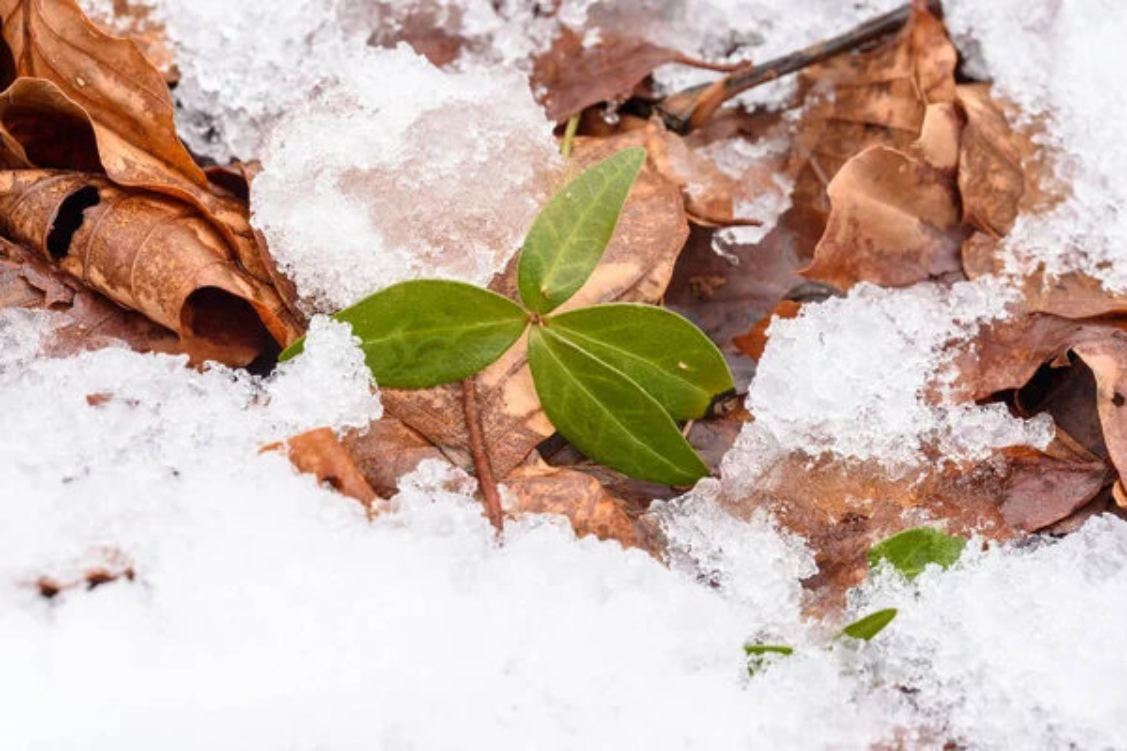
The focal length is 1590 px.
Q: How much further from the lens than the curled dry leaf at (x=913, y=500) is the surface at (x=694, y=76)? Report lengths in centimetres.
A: Roughly 5 centimeters.
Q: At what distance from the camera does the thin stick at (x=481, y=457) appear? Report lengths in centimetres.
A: Roughly 29 centimeters from the viewpoint.
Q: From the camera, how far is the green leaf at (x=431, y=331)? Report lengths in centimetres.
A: Depth: 29 centimeters.
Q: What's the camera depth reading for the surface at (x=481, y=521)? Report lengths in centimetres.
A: Its depth is about 28 centimeters.
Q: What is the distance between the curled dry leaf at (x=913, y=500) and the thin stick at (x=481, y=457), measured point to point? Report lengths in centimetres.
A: Close to 8 centimeters.
